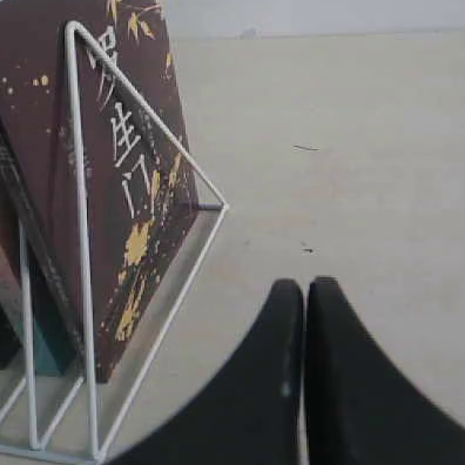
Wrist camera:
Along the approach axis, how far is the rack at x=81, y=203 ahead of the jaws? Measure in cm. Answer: 13.7 centimeters.
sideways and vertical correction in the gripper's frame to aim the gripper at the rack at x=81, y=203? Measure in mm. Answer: 99 millimeters to the left, 35 millimeters down.
